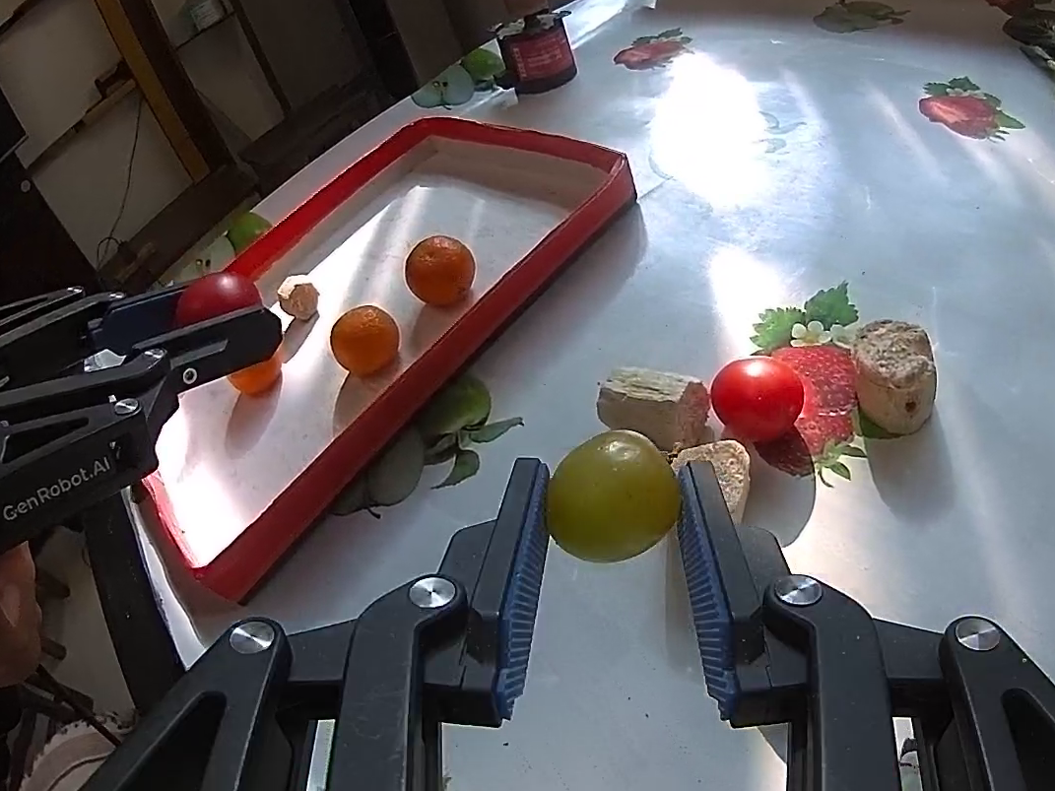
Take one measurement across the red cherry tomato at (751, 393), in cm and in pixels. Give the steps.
Real size ≈ 3.2 cm
Edge pixels: (719, 373), (794, 420)
Apparent size = sqrt((794 - 719)^2 + (420 - 373)^2) = 89 px
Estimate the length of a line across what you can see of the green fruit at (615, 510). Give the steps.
Real size ≈ 2.4 cm
Edge pixels: (582, 443), (637, 553)
Apparent size = sqrt((637 - 582)^2 + (553 - 443)^2) = 123 px
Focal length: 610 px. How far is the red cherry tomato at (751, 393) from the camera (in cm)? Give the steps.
Distance = focal length * real size / apparent size = 610 * 3.2 / 89 = 21.9 cm
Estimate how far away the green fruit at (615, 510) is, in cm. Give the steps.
Distance = focal length * real size / apparent size = 610 * 2.4 / 123 = 11.9 cm
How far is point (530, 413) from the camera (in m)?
0.255
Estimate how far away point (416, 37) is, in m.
1.865
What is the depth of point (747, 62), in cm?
44.2
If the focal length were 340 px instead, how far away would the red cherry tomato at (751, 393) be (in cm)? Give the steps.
Distance = focal length * real size / apparent size = 340 * 3.2 / 89 = 12.2 cm
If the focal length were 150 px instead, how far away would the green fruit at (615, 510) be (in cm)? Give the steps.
Distance = focal length * real size / apparent size = 150 * 2.4 / 123 = 2.9 cm
